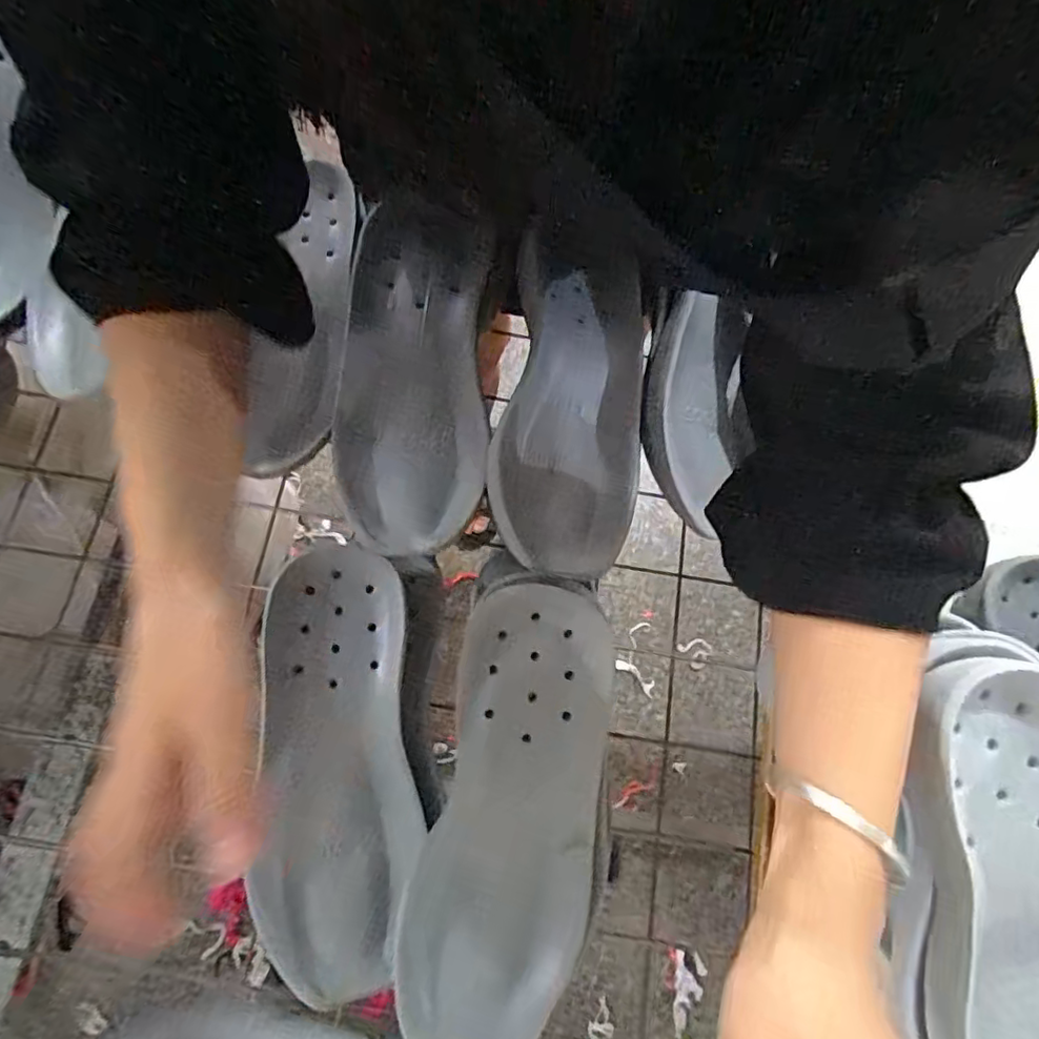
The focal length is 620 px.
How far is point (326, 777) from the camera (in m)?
0.40
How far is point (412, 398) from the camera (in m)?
0.43
